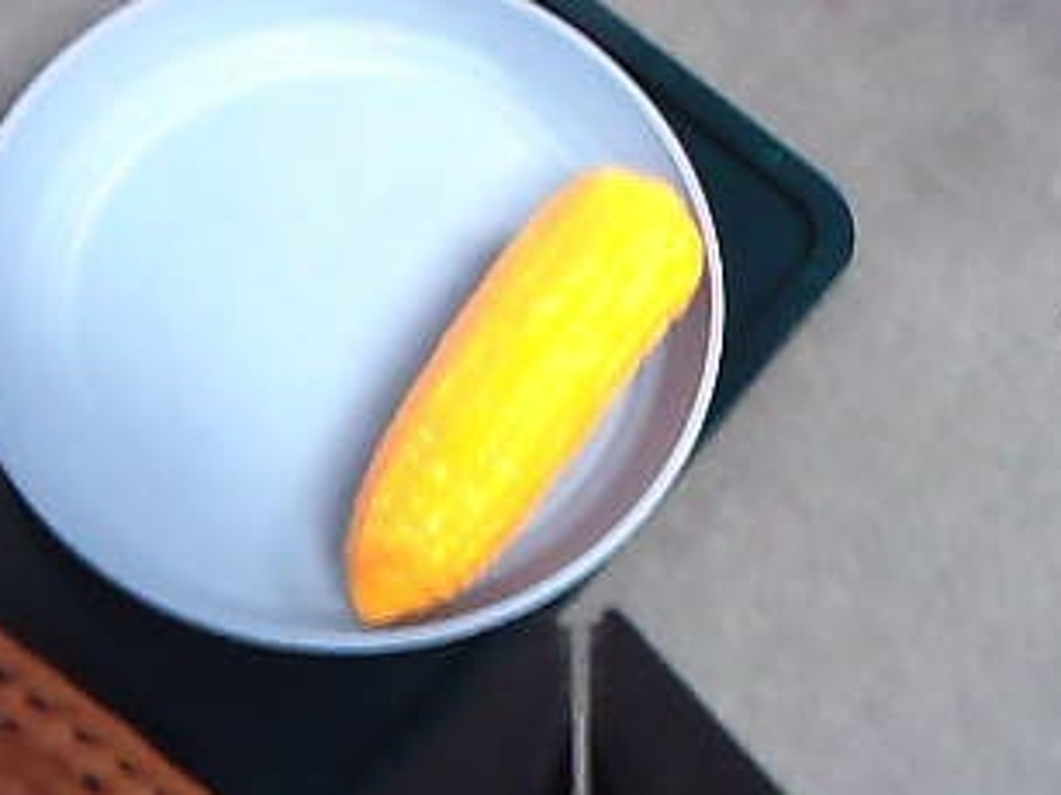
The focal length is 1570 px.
The actual length of the corn at pixel column 575, row 302 is close to 14.1 cm.
The corn at pixel column 575, row 302 is approximately 4.6 cm in width.
The z-distance from the camera to the corn at pixel column 575, row 302 is 41.7 cm.
